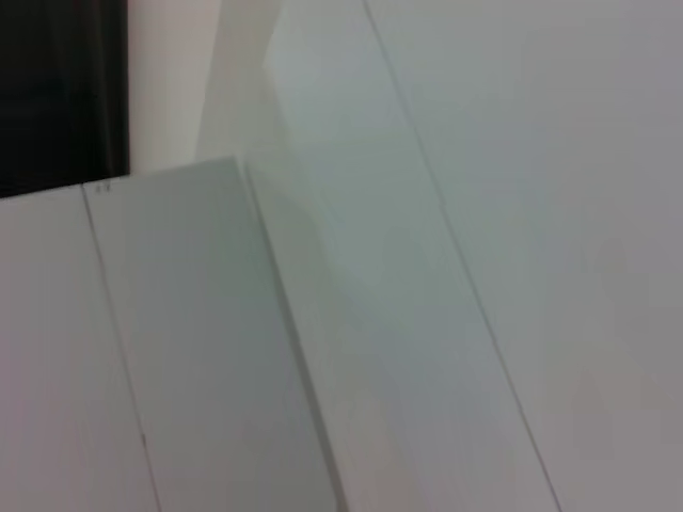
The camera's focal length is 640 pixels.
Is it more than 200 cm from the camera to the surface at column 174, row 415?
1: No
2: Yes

1: No

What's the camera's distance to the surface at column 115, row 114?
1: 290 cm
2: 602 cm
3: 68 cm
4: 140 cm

1: 290 cm

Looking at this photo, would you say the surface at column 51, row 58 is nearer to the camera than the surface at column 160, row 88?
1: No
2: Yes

1: No

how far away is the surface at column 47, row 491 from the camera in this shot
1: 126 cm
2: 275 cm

1: 126 cm

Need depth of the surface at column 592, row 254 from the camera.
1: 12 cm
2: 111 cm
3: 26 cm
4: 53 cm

4: 53 cm

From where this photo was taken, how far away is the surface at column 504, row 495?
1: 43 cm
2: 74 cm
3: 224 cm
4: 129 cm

2: 74 cm

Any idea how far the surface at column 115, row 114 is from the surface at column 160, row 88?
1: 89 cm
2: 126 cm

1: 89 cm

